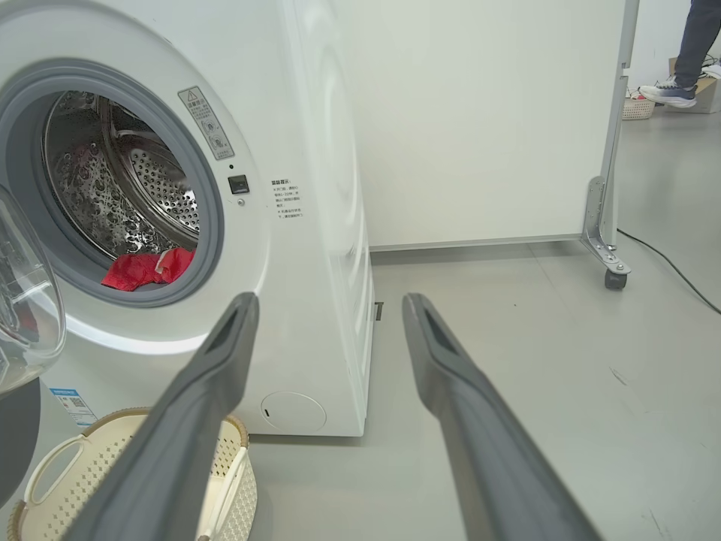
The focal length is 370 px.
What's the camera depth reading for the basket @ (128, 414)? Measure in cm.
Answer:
47.9 centimeters
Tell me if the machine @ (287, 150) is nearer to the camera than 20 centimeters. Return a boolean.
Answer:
false
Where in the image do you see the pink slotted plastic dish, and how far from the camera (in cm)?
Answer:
I don't see a pink slotted plastic dish.
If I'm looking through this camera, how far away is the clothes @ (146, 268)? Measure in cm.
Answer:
48.1 centimeters
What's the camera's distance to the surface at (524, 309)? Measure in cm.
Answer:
77.9 centimeters
